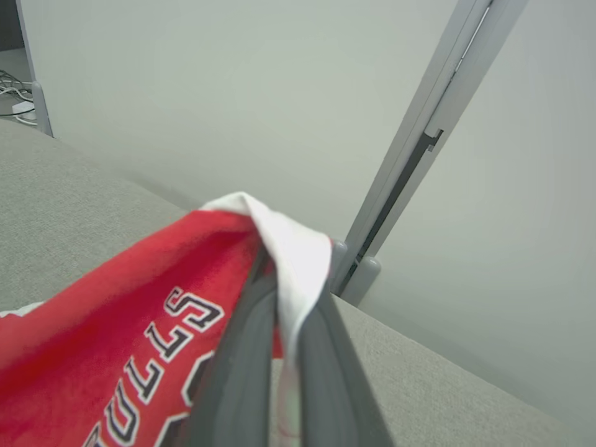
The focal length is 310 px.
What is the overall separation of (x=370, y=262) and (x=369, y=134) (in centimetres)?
24.6

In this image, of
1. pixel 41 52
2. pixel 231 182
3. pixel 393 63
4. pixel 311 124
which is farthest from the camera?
pixel 41 52

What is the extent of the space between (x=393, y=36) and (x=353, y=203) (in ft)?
0.872

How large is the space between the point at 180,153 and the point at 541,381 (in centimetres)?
86.0

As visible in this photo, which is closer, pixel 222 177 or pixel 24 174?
pixel 24 174

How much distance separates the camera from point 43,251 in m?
0.287

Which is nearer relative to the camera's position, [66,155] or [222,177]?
[66,155]

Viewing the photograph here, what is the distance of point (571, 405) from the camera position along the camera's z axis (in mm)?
538

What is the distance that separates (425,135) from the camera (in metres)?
0.452

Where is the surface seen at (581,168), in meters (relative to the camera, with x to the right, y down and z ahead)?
(0.359, -0.070, 0.382)

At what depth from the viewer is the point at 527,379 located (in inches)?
21.91

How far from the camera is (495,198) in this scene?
0.446m

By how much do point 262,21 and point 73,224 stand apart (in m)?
0.409

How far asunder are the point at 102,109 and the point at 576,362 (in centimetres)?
114.2

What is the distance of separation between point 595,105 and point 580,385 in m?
0.470

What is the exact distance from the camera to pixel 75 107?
0.818m

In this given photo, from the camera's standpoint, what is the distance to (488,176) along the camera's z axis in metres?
0.437

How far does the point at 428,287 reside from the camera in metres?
0.568

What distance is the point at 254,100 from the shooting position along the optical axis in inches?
21.72

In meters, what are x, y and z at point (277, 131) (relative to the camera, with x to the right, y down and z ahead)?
(-0.039, -0.170, 0.559)

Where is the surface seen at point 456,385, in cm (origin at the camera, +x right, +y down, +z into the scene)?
(16.9, 17.2, 32.5)

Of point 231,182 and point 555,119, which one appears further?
point 231,182

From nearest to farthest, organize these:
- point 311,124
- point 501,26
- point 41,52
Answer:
point 501,26 < point 311,124 < point 41,52
